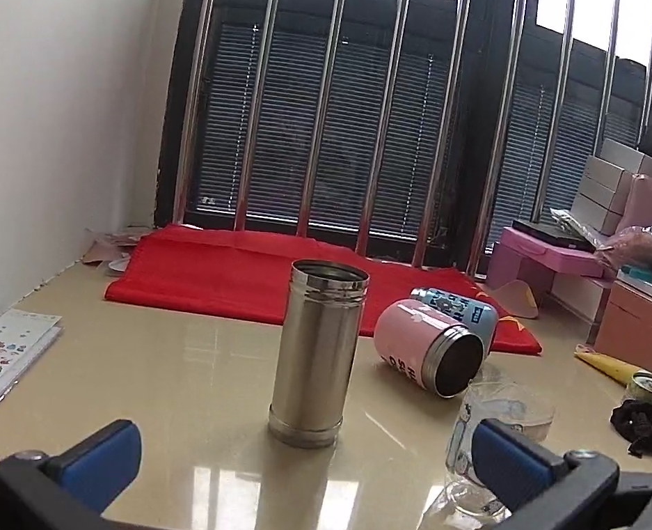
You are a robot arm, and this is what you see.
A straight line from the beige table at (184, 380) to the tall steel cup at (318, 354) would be 0.175 m long.
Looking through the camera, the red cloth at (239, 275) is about 0.817 m away.
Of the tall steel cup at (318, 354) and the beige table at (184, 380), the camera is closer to the tall steel cup.
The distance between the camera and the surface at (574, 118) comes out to 1.133 m.
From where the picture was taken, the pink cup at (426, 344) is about 0.550 m away.
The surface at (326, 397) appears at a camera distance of 0.428 m.
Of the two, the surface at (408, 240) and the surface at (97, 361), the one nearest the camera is the surface at (97, 361).
